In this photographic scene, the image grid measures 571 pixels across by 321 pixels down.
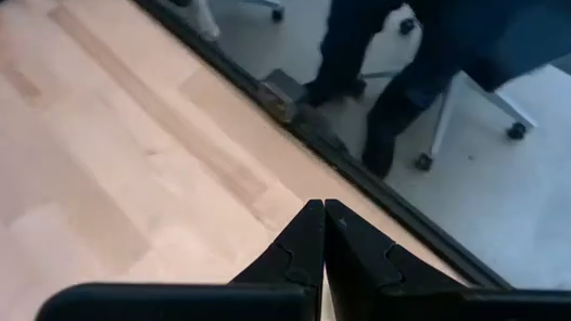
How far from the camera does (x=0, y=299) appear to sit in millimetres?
349

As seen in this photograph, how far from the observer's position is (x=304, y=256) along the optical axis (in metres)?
0.07

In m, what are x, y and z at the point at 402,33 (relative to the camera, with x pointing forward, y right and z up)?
(1.585, 0.534, 0.584)

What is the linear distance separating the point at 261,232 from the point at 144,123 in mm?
196

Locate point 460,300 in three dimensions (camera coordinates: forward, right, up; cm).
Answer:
(3.5, 1.8, -1.4)

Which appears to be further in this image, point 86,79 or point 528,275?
point 528,275

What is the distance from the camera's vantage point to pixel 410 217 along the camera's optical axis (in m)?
0.38

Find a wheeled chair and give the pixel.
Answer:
(506,104)

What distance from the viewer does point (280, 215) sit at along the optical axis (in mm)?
380

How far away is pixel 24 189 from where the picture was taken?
1.292ft

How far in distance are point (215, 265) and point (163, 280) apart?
0.05 m

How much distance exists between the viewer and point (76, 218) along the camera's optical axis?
1.248 feet

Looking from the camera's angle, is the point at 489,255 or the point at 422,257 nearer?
the point at 422,257

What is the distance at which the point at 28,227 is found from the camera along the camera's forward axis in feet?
1.24

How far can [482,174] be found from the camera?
128.2 centimetres

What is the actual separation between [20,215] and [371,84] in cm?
128.4

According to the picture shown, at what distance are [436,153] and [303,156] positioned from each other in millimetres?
1047
